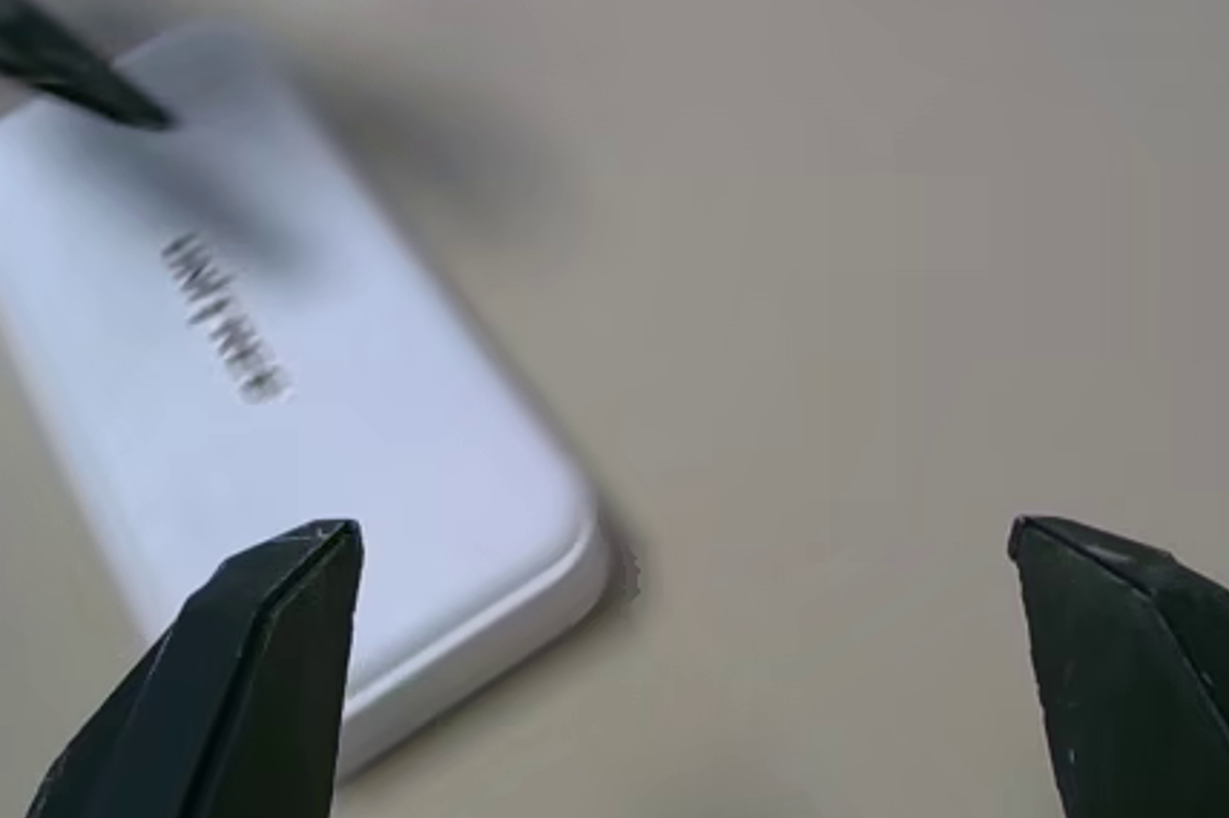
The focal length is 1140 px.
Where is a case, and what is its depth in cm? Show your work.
Position in the image: (277, 354)
Edge pixels: (85, 508), (435, 272)
Span in the image = sqrt((435 - 85)^2 + (508 - 272)^2) = 422 px
Real span: about 9.6 cm
Depth = focal length * real span / span in the image = 1140 * 9.6 / 422 = 25.9 cm
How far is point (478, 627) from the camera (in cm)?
22.4
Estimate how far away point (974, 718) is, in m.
0.214
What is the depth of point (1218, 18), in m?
0.293
